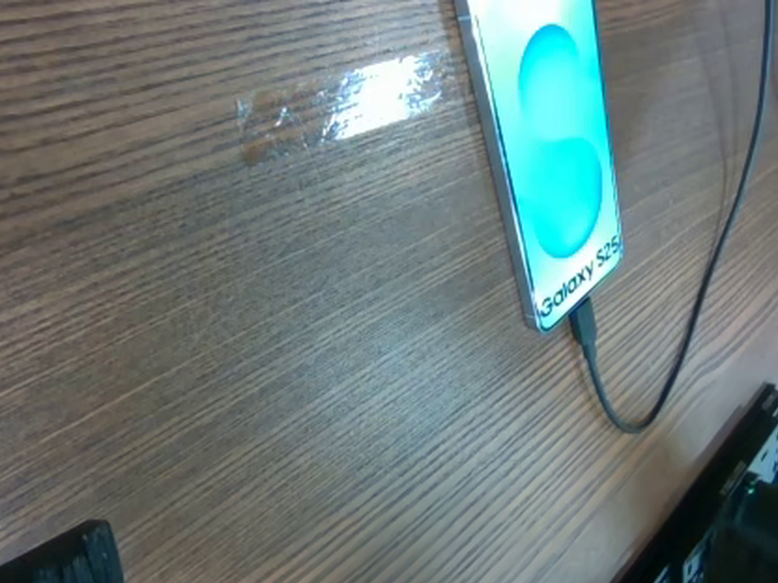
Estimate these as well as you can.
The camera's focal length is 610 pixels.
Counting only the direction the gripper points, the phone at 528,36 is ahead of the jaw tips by 6.8in.
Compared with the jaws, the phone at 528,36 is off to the right.
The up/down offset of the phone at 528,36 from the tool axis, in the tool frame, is 2.9in up.
